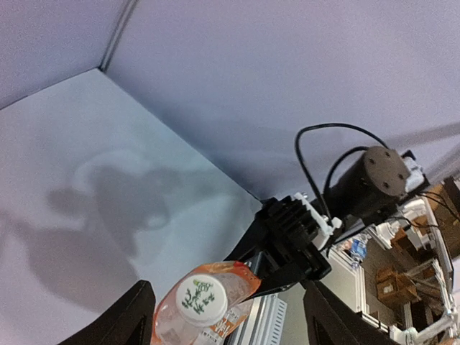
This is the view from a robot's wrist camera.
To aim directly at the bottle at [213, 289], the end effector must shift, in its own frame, down.
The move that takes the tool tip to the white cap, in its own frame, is 1 cm left, 3 cm down and 2 cm forward.
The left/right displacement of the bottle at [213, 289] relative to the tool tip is 1 cm left.
